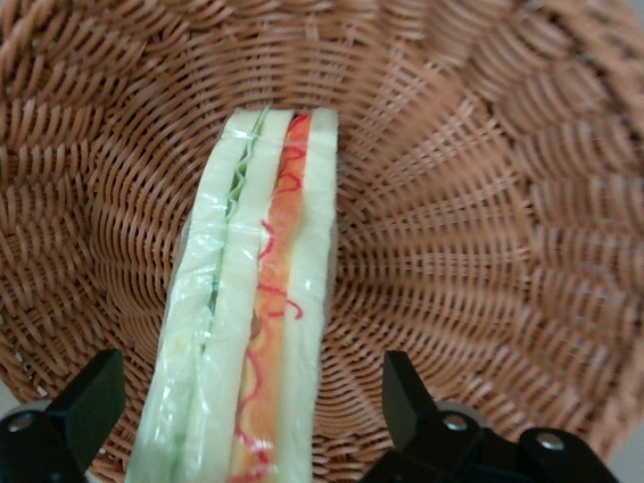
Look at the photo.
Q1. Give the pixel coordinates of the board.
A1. not in this picture

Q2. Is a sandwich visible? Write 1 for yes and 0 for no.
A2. 1

